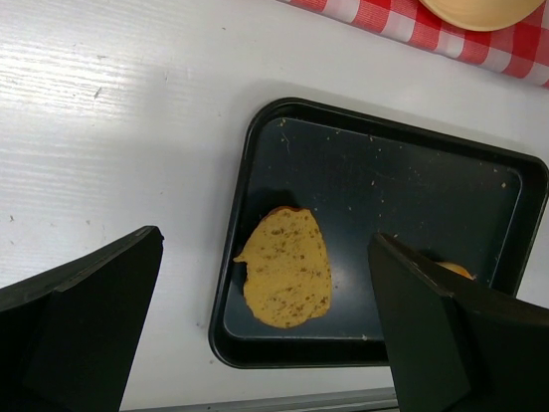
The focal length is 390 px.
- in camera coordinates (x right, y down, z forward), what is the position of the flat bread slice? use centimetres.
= 0.7, 7.5, 34.1
